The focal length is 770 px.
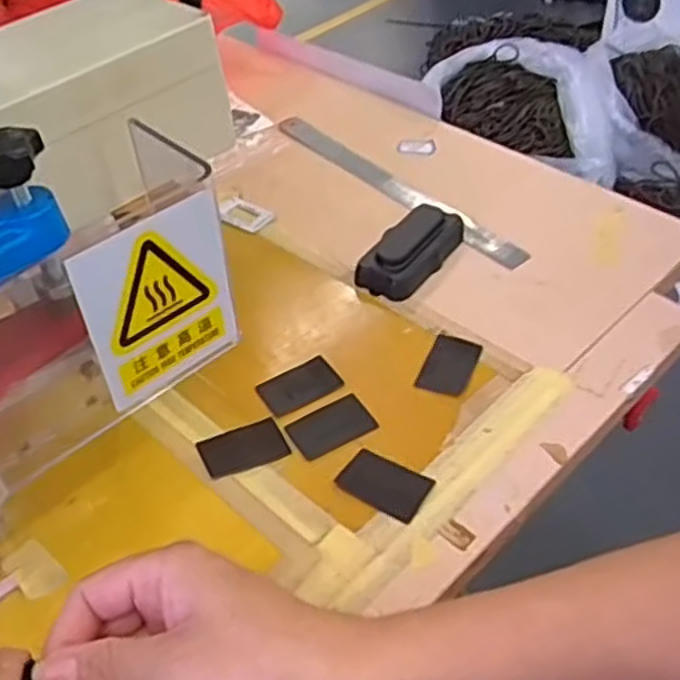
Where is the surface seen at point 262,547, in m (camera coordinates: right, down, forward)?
(-0.046, 0.122, 0.456)

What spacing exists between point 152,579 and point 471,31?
2.381 metres

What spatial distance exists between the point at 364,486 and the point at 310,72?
23.47 inches

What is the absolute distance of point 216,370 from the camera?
0.563 m

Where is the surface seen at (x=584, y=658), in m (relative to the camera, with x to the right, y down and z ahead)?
(0.111, 0.144, 0.350)

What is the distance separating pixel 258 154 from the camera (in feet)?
2.562

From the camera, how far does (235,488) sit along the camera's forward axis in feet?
1.591

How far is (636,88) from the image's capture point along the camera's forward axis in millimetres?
2065

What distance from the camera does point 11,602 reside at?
1.423 ft

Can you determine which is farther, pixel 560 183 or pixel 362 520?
pixel 560 183

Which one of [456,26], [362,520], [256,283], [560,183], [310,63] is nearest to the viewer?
[362,520]

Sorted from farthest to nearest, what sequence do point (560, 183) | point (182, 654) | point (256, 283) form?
point (560, 183) > point (256, 283) > point (182, 654)

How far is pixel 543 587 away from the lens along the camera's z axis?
1.137 ft

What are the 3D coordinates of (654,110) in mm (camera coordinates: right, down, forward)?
(850, -622, 2092)

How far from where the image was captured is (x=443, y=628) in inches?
13.31

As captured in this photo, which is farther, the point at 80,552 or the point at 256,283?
the point at 256,283

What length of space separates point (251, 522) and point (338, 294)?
0.221m

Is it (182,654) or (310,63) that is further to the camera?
(310,63)

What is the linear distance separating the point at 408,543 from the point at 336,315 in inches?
8.13

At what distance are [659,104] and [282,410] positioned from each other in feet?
6.346

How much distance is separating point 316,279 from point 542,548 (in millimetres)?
1279

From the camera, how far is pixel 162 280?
381mm

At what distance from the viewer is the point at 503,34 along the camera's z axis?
2369 millimetres
